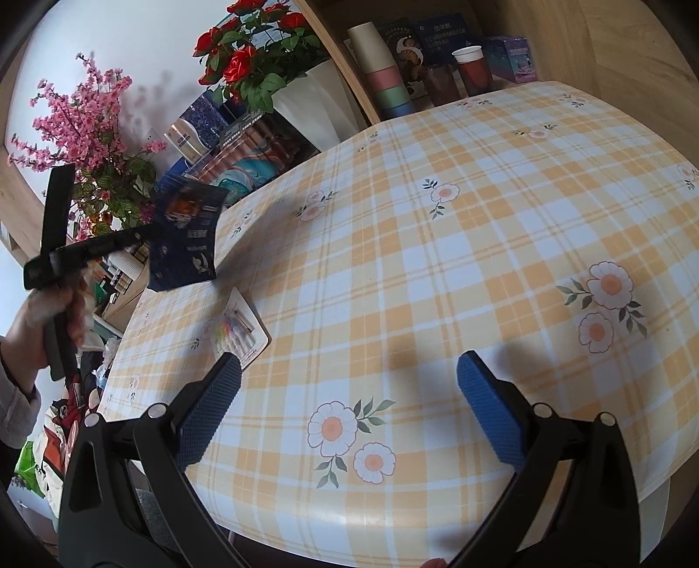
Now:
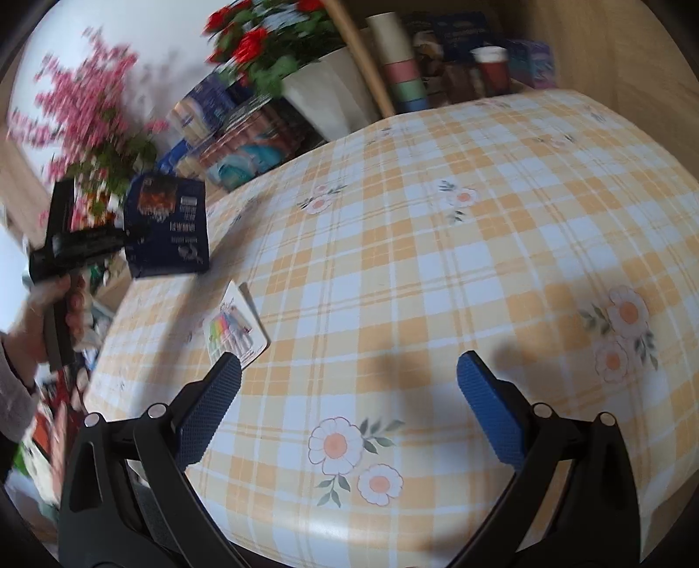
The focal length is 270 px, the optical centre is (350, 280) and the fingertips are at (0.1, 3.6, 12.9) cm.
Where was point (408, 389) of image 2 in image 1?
[396, 370]
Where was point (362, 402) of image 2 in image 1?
[355, 385]
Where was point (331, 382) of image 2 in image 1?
[326, 370]
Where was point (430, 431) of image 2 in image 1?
[419, 407]
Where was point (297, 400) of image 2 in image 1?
[296, 389]
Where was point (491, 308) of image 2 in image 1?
[471, 291]
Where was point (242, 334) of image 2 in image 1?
[245, 335]
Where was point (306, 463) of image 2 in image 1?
[306, 447]
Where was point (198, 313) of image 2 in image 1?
[204, 320]
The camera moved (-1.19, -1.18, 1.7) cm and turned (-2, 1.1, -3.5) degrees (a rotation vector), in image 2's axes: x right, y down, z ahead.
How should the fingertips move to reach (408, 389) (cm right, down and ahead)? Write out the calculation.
In image 1: (396, 370)
Lens distortion: too large to triangulate
Estimated depth ≈ 14.9 cm
Right of the camera ≈ 3.5 cm
Down from the camera ≈ 6.6 cm
From the fingertips = (right, down, depth) − fingertips = (3.5, 6.6, 14.9) − (0.1, 3.6, 12.9) = (3.4, 3.0, 2.0) cm
Is that point where the fingertips would close? no
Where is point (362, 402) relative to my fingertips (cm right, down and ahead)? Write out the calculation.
In image 1: (355, 385)
Lens distortion: too large to triangulate
Estimated depth ≈ 15.6 cm
Right of the camera ≈ 0.7 cm
Down from the camera ≈ 7.6 cm
From the fingertips = (right, down, depth) − fingertips = (0.7, 7.6, 15.6) − (0.1, 3.6, 12.9) = (0.6, 4.0, 2.7) cm
Is that point where the fingertips would close? no
